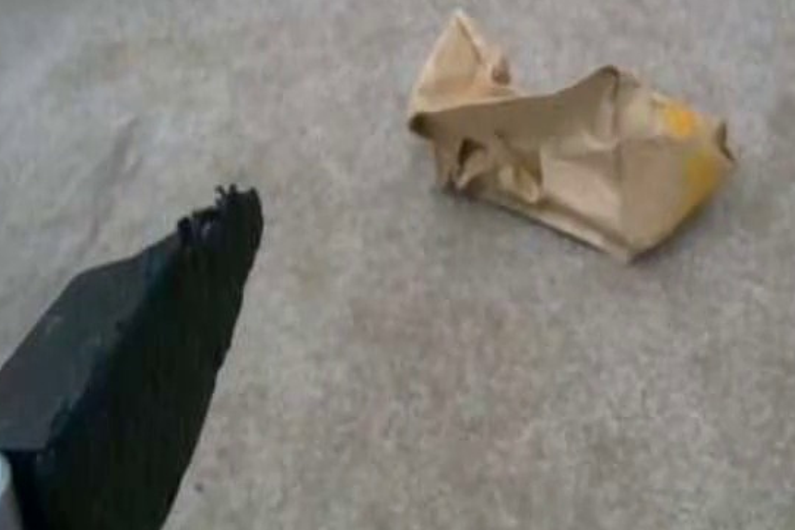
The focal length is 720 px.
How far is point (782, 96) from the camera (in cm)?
46.8
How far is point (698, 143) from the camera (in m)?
0.412
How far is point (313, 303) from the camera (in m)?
0.423
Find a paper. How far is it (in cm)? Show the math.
Position in the image: (568, 146)
Edge pixels: (417, 82), (708, 199)
Apparent size = √((708 - 417)² + (199 - 82)²) = 314 px
Real size ≈ 18.5 cm
Depth = focal length × real size / apparent size = 720 × 18.5 / 314 = 42.4 cm
